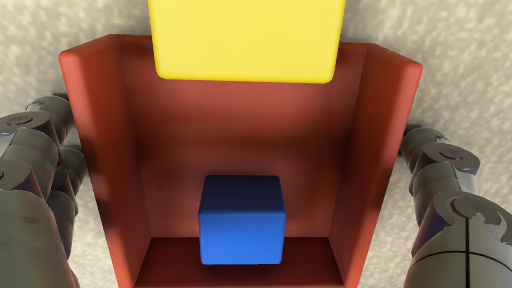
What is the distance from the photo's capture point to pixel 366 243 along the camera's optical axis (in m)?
0.11

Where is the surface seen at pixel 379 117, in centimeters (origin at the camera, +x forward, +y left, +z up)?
(9.8, -4.0, 0.9)

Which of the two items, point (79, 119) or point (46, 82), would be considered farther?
point (46, 82)

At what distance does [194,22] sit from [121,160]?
0.06 metres

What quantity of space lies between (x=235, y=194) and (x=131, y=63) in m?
0.06

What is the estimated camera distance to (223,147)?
12.5cm

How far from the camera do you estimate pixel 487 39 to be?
0.12 m

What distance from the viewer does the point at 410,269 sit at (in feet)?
0.23

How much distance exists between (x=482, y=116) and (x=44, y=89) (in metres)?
0.18

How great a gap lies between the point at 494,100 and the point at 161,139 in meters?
0.14

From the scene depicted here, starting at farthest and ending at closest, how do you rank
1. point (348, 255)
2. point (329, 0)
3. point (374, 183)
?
1. point (348, 255)
2. point (374, 183)
3. point (329, 0)

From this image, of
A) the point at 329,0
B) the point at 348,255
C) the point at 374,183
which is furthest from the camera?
the point at 348,255

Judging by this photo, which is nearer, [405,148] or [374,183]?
[374,183]

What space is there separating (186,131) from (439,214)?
9.0cm

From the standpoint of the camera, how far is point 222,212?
0.358 feet

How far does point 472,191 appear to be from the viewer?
92 millimetres

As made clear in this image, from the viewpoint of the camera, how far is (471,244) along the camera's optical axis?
0.220ft

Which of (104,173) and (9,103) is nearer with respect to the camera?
(104,173)

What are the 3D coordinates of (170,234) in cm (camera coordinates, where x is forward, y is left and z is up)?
(14.7, 4.2, -4.4)

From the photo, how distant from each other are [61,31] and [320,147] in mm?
108

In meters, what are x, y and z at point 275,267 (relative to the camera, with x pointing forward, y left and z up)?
(0.134, -0.009, -0.055)

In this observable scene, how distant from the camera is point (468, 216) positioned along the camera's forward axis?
7.5cm

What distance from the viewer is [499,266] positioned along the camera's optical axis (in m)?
0.06
